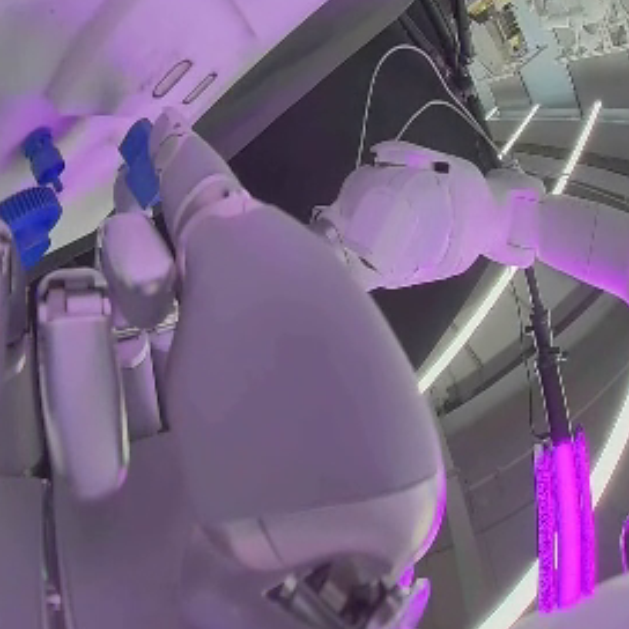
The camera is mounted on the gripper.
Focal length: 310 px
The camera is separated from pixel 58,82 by 6.5 centimeters.
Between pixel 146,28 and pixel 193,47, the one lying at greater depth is pixel 193,47.
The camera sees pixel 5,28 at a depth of 3.5 centimeters.
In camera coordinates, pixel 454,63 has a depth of 58.3 centimeters.
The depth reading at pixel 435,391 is 304.1 centimeters.
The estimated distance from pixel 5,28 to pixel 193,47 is 9.0 centimeters.
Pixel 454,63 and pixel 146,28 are 72.3 centimeters apart.
